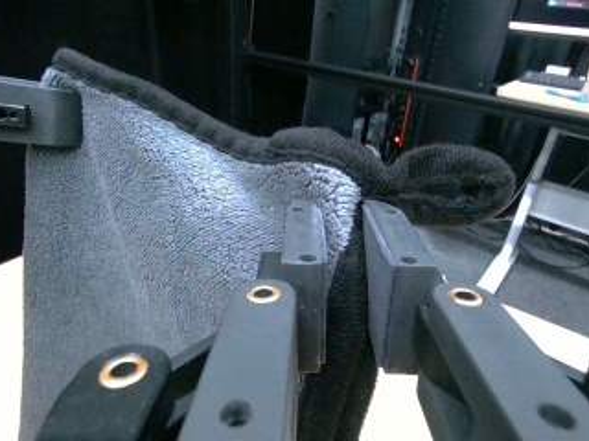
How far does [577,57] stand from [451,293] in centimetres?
198.2

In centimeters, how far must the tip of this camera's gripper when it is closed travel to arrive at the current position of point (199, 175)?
5.4

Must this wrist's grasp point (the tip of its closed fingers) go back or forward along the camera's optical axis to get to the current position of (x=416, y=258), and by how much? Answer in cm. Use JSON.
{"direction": "back", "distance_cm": 3.8}

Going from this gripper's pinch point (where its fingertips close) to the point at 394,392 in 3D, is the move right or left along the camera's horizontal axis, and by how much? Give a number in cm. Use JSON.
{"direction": "right", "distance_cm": 8.0}

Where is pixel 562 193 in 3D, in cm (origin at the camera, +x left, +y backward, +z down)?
(-98.6, -142.9, -9.8)

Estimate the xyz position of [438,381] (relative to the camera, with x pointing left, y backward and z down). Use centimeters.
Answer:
(-2.4, -6.5, 2.7)

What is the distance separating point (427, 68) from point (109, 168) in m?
1.91

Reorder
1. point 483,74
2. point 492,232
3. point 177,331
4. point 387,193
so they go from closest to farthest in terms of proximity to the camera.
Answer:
point 387,193 < point 177,331 < point 483,74 < point 492,232

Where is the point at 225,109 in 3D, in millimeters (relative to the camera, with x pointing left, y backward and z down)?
(261, -1531, -423)

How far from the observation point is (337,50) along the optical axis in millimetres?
1484

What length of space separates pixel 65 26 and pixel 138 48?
22.2 cm

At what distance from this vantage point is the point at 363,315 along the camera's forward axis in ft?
0.29

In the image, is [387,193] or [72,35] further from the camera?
[72,35]

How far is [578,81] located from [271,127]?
1032 mm

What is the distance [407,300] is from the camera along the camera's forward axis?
0.07 meters

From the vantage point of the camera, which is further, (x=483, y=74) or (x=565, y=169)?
(x=565, y=169)

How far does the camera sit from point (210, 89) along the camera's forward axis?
59.58 inches

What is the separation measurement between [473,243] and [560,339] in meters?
1.42

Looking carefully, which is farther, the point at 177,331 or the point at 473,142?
the point at 473,142

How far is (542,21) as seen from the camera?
1248 millimetres

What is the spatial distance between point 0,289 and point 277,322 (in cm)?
53.4

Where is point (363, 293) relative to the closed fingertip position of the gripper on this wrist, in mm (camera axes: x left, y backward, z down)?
(-3, 21, 10)

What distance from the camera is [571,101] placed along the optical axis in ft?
3.23

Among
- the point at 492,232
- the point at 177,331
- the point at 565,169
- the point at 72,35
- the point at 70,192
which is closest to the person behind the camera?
the point at 177,331

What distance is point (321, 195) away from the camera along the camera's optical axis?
4.11 inches

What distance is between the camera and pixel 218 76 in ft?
4.90

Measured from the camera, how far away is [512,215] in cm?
182.6
